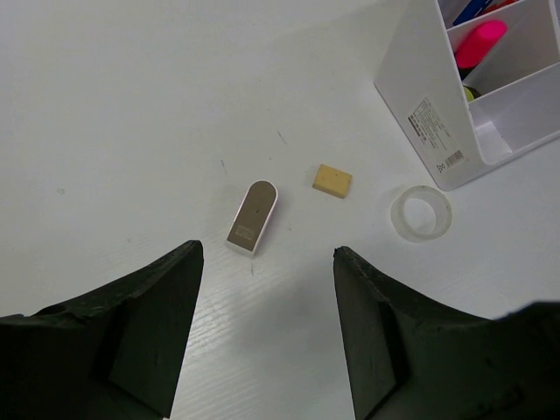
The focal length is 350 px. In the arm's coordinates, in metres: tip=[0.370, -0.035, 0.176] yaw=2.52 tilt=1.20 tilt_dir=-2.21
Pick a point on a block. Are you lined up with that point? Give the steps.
Block: at (331, 181)
Going straight down, the gripper lands at: (268, 288)
Offset right in the picture ≈ 0.056 m
Offset up in the picture ≈ 0.097 m
Picture right, in the arm's axes = (cos(yaw), sin(yaw)) = (cos(2.52), sin(2.52)) = (-0.813, 0.582)
Picture up, in the arm's axes = (-sin(yaw), cos(yaw)) = (-0.582, -0.813)
Move = offset right * picture right + offset up * picture up = 0.056 * (-0.813, 0.582) + 0.097 * (-0.582, -0.813) = (-0.102, -0.046) m
Goal = tip + move = (0.370, -0.035) + (-0.102, -0.046) = (0.268, -0.081) m
Distance to move = sqrt((-0.102)^2 + (-0.046)^2) = 0.112 m
Lined up (within 0.02 m)? 0.112 >= 0.02, so no
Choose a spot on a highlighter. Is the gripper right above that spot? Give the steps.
Highlighter: at (481, 39)
Going straight down, the gripper lands at: (268, 288)
Offset right in the picture ≈ 0.160 m
Offset up in the picture ≈ 0.176 m
Picture right, in the arm's axes = (cos(yaw), sin(yaw)) = (cos(2.52), sin(2.52)) = (-0.813, 0.582)
Picture up, in the arm's axes = (-sin(yaw), cos(yaw)) = (-0.582, -0.813)
Move = offset right * picture right + offset up * picture up = 0.160 * (-0.813, 0.582) + 0.176 * (-0.582, -0.813) = (-0.233, -0.050) m
Goal = tip + move = (0.370, -0.035) + (-0.233, -0.050) = (0.137, -0.085) m
Distance to move = sqrt((-0.233)^2 + (-0.050)^2) = 0.238 m
Lined up (within 0.02 m)? 0.238 >= 0.02, so no
